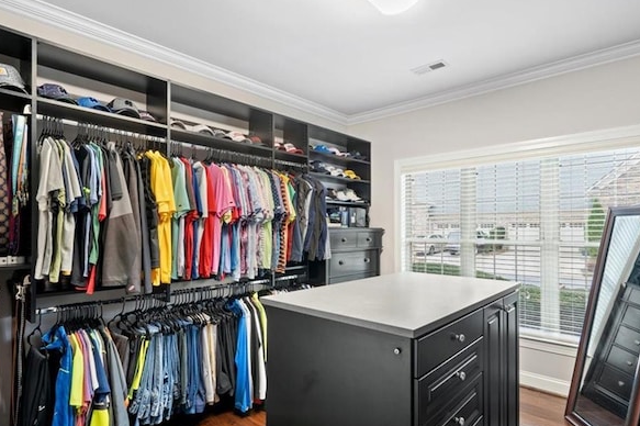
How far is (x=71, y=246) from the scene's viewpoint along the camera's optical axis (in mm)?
1886

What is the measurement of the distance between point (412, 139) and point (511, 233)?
4.60 ft

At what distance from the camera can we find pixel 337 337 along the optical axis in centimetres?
129

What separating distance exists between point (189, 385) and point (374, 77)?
2.88 metres

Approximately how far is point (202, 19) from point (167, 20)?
0.24m

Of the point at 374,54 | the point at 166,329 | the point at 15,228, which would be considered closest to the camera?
the point at 15,228

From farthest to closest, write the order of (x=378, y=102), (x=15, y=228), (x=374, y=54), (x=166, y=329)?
(x=378, y=102)
(x=374, y=54)
(x=166, y=329)
(x=15, y=228)

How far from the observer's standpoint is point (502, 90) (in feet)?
10.6

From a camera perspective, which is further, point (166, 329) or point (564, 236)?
point (564, 236)

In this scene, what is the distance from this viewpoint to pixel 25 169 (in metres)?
1.86

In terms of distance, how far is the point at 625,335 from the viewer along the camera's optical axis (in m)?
2.22

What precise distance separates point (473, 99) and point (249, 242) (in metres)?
2.52

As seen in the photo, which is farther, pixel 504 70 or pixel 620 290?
pixel 504 70

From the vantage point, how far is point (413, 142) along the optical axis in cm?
386

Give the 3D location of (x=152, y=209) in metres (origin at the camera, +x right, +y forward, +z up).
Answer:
(-1.05, 2.25, 0.02)

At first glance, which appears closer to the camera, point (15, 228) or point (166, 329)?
point (15, 228)

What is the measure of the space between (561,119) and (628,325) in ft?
5.45

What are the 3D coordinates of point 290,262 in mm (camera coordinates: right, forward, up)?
(-271, 3273, -462)

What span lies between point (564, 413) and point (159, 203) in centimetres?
313

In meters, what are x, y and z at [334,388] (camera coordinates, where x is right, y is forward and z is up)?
(0.05, 1.28, -0.64)

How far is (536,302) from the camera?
3052 mm

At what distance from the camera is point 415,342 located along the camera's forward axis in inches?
43.7

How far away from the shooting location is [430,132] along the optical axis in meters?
3.72
